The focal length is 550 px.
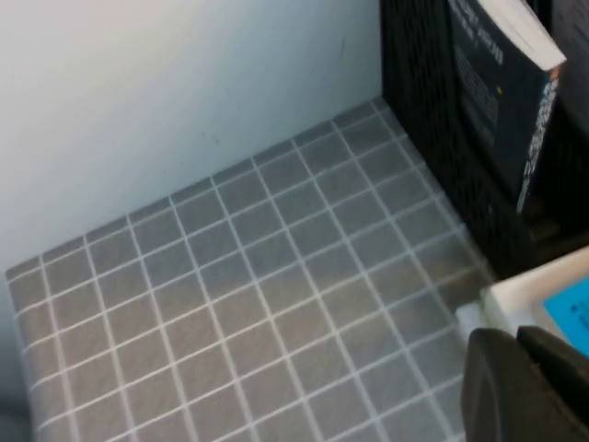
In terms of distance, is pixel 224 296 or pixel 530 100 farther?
pixel 224 296

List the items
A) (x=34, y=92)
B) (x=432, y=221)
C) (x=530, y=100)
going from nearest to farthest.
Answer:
(x=530, y=100) → (x=34, y=92) → (x=432, y=221)

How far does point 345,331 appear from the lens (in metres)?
0.527

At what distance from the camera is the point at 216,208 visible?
0.617 meters

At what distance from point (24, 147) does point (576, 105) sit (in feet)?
1.490

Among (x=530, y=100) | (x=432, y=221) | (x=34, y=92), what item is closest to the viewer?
(x=530, y=100)

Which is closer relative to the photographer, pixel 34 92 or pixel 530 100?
pixel 530 100

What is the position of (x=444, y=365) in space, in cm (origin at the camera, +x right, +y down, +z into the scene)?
(13.8, 12.2, 49.9)

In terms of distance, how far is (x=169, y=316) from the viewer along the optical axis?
22.02 inches

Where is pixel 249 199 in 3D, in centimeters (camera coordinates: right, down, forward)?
(-4.6, -3.2, 61.7)

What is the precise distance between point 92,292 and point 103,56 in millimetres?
256

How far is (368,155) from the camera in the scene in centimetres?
62.4

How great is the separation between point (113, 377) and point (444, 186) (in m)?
0.375

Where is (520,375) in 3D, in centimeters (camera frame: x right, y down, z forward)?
(3.7, 2.4, 9.0)

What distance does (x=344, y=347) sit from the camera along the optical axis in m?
0.519

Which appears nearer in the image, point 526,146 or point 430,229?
point 526,146

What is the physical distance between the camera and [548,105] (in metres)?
0.317

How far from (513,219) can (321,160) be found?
245mm

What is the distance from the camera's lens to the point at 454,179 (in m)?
0.529

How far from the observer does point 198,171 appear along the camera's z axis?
0.598 m

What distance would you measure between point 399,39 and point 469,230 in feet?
0.645

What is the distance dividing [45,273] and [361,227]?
13.52 inches

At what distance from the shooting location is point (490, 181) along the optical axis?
1.459 ft
